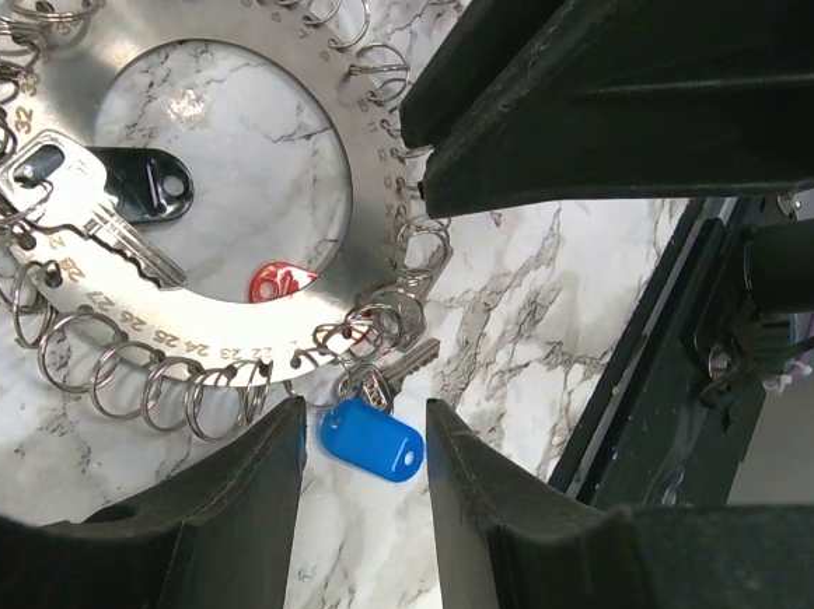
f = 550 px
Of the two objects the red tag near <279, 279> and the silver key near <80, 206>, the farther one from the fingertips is the silver key.
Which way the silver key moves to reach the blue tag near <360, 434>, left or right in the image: right.
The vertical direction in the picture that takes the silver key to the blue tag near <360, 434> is down.
